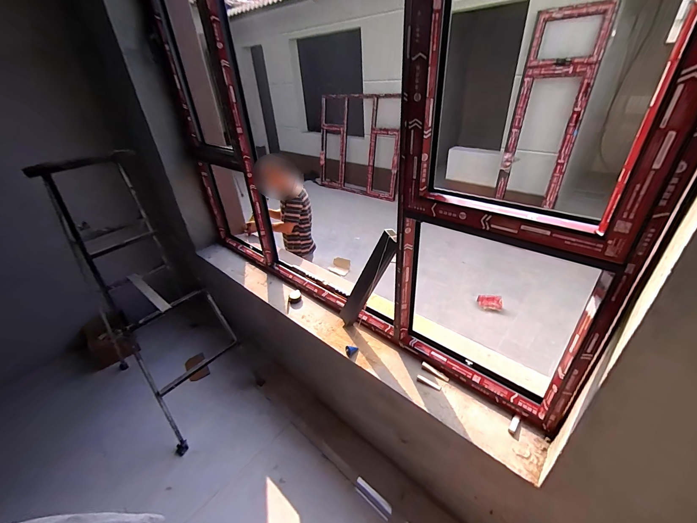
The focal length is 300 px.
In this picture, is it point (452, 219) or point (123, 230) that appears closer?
point (452, 219)

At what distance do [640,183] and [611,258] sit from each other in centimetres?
17.8

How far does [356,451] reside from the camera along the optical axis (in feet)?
5.284

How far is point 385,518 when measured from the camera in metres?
1.372

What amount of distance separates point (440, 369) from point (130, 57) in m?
2.469

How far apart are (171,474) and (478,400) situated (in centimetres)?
150.2

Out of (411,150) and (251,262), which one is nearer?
(411,150)

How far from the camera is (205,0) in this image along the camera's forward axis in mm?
1437

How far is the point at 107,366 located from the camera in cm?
202.0

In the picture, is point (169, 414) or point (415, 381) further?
point (169, 414)

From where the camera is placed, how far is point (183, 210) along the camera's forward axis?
2.222 meters

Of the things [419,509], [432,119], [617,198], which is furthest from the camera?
[419,509]

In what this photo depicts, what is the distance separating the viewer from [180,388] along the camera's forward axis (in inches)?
68.49

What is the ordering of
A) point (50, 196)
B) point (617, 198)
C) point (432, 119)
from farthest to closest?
point (50, 196) > point (432, 119) > point (617, 198)

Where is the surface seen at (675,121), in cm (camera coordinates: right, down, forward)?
(60.6, -26.1, 56.2)

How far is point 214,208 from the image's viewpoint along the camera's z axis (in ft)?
7.346

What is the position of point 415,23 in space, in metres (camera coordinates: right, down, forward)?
(0.178, -0.630, 0.802)

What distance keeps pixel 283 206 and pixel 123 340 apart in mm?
1451

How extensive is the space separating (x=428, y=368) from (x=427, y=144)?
35.50 inches

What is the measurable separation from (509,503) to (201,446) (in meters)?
1.460

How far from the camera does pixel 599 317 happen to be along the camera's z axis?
789mm

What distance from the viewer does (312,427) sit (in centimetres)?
172.8

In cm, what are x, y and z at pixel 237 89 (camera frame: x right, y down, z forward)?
(-58.3, -91.0, 160.1)
